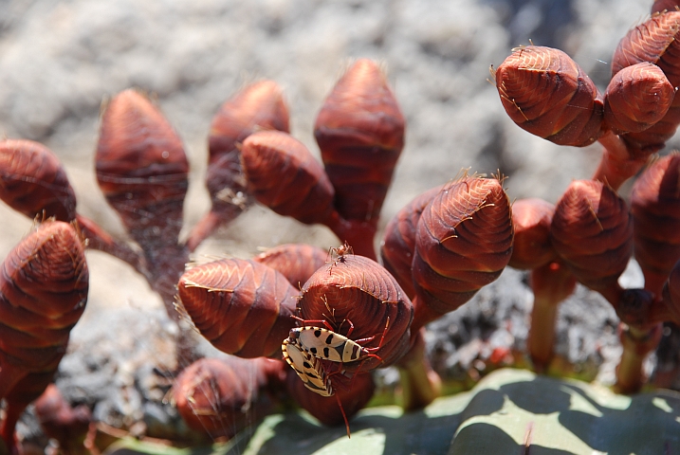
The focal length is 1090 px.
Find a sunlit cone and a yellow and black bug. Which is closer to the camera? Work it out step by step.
Sunlit cone: at (229, 154), depth ≈ 25.3 cm
Yellow and black bug: at (333, 342), depth ≈ 18.5 cm
Comparison: 18.5 < 25.3
Answer: yellow and black bug
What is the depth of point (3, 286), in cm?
20.7
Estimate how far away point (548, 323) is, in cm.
24.8
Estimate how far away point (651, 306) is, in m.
0.223
